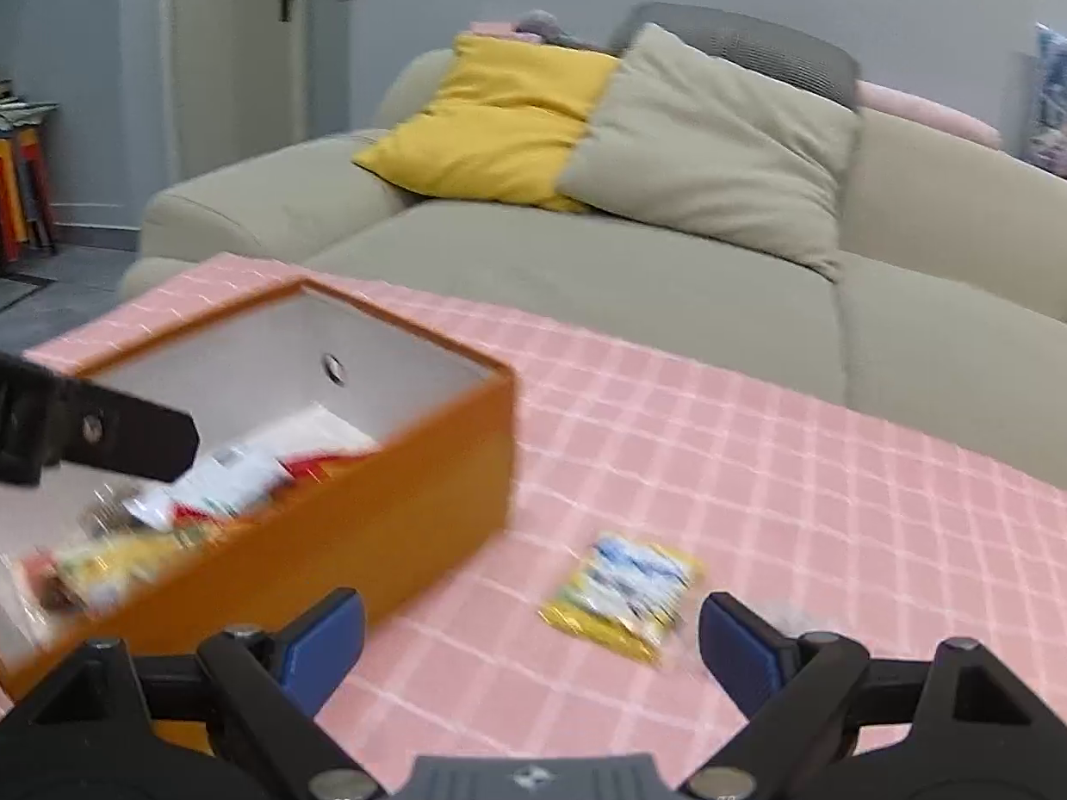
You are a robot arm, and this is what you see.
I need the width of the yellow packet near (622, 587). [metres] 0.067 metres
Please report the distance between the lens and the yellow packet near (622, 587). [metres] 0.359 metres
